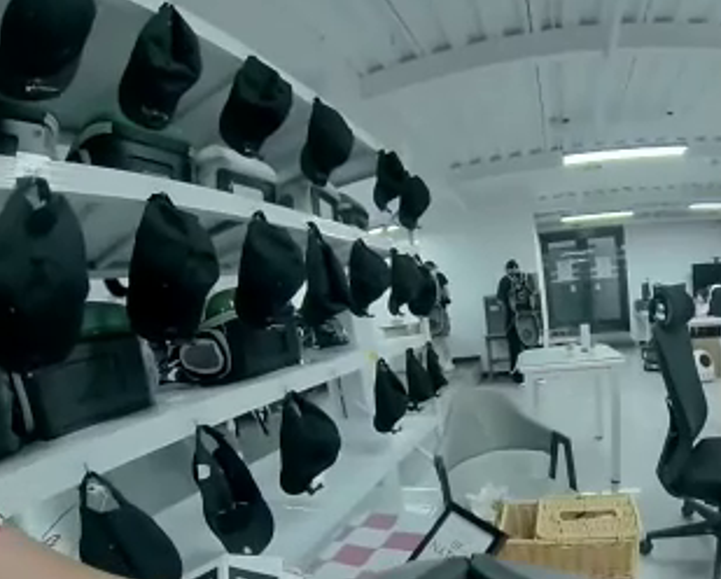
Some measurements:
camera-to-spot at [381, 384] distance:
4 feet
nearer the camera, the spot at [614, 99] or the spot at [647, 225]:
the spot at [614, 99]
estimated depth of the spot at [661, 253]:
12 feet
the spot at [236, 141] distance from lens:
3 feet
